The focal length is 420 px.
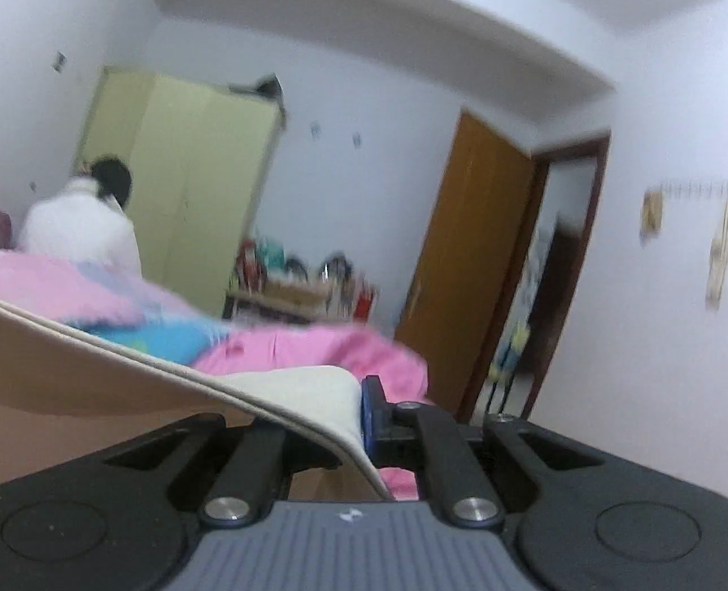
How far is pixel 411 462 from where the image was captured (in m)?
0.091

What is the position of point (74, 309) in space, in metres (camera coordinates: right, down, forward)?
(-0.624, 0.024, 0.764)

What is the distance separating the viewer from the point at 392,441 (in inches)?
3.63

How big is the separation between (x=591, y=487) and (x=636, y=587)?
0.075 feet

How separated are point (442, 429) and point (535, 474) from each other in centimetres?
2.6

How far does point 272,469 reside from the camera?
0.069 meters

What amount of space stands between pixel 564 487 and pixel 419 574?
30 millimetres

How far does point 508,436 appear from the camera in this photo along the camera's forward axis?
0.269 ft

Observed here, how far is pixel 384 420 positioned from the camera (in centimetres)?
10.0

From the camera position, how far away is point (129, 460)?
68 millimetres

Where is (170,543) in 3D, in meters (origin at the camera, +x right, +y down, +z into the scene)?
(-0.027, 0.034, 0.047)

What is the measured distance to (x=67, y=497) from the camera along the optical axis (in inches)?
2.02

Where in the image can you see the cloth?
[156, 340]

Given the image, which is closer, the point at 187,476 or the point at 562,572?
the point at 562,572

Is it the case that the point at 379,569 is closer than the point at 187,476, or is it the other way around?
the point at 379,569

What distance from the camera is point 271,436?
0.267 ft

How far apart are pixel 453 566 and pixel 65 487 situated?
0.063 meters
